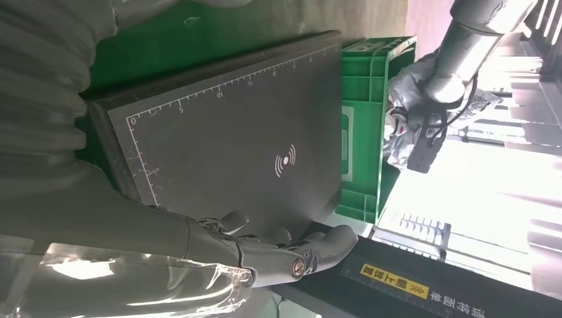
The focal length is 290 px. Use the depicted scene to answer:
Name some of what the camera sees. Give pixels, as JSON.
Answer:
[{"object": "platform", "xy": [252, 133]}, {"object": "box", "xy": [360, 92]}]

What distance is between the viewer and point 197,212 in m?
0.29
